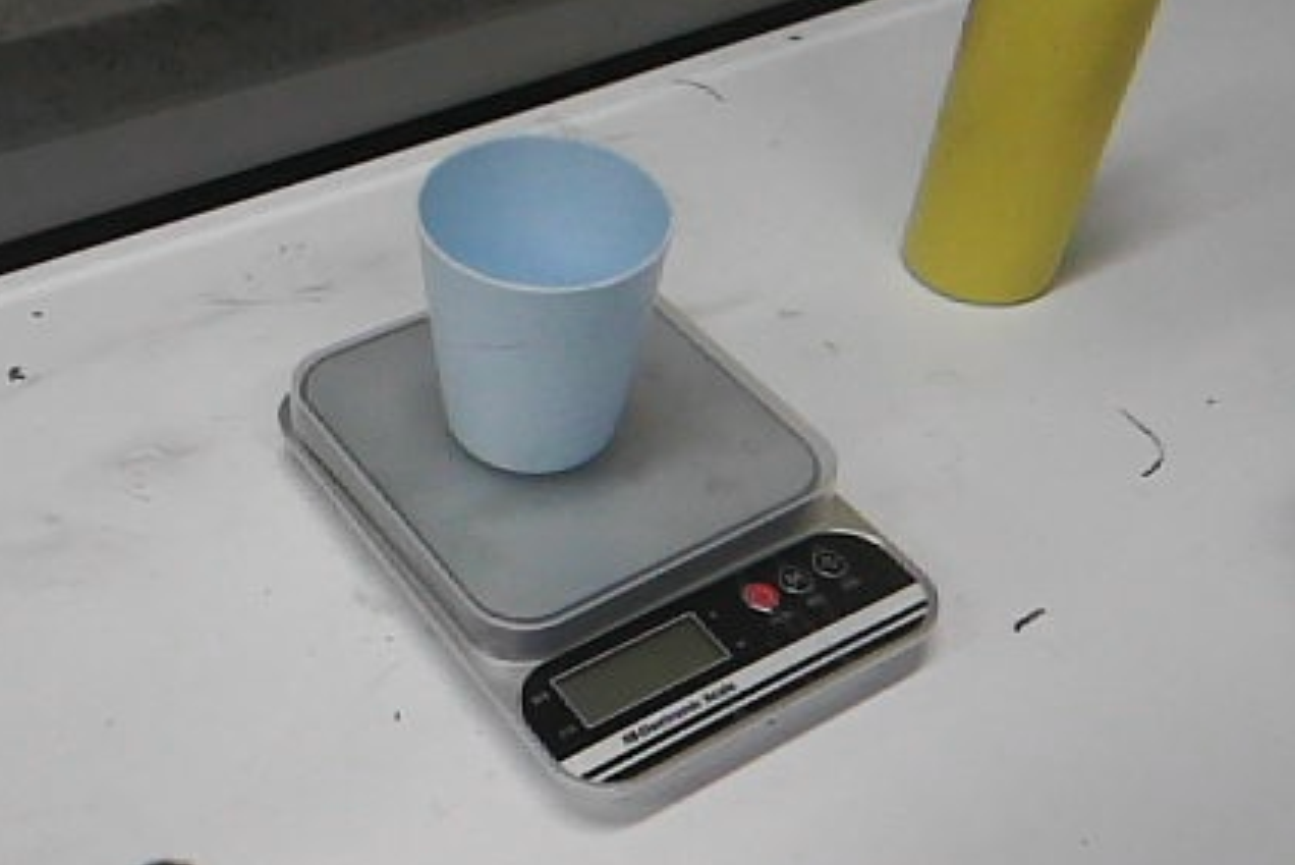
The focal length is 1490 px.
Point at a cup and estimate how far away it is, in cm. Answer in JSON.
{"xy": [548, 233], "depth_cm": 46.7}
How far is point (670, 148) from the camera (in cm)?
67.7
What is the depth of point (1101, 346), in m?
0.594
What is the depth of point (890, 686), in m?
0.476
